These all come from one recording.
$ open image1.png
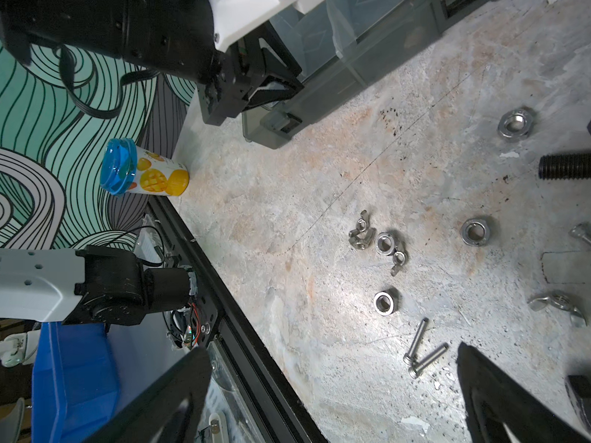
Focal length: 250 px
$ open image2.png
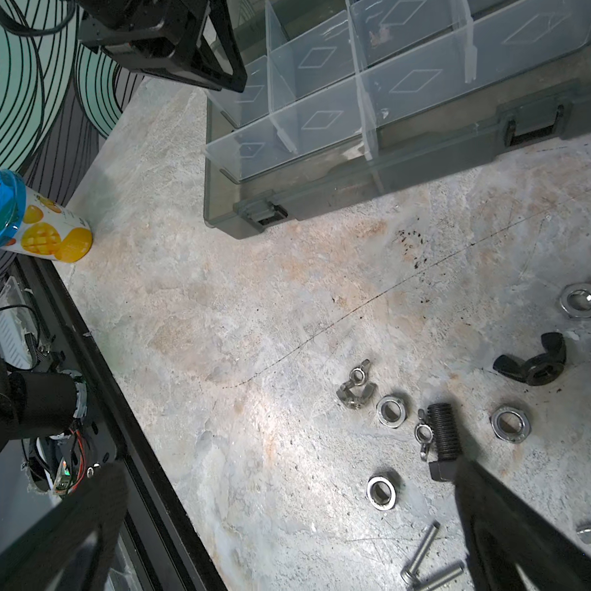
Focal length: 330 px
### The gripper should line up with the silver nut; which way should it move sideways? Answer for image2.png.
right

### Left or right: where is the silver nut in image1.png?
right

